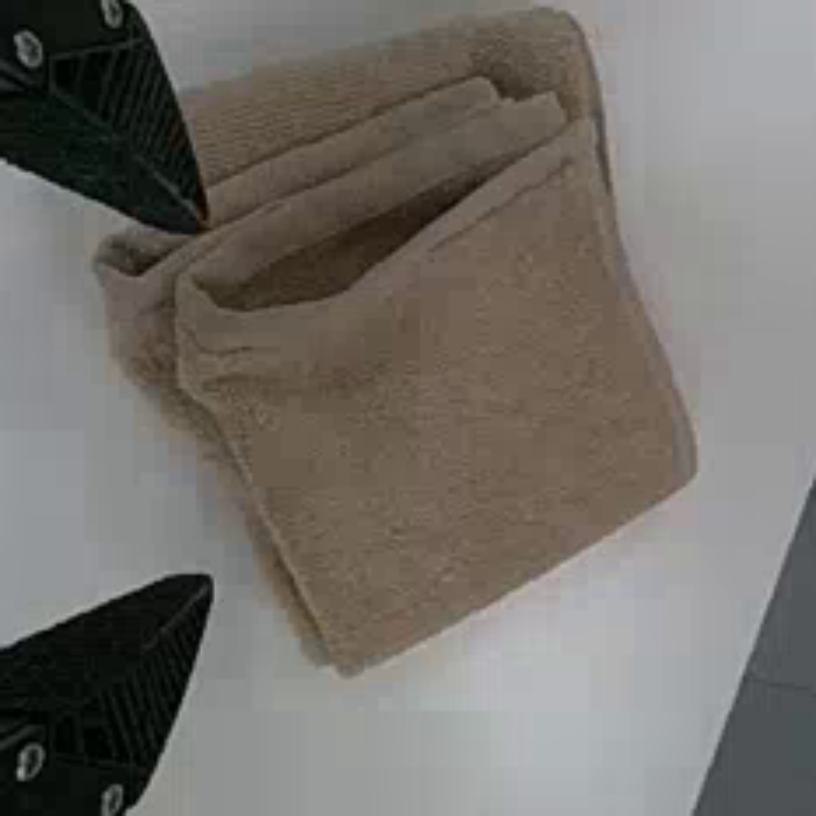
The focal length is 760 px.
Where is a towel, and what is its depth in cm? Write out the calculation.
Position in the image: (390, 341)
Opposite edges: (314, 66), (464, 616)
Size in the image = √((464 − 314)² + (616 − 66)²) = 570 px
Actual size ≈ 20.3 cm
Distance = focal length × actual size / size in the image = 760 × 20.3 / 570 = 27.1 cm
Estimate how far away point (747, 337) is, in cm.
38.1
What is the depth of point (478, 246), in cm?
26.6
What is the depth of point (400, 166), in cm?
25.5
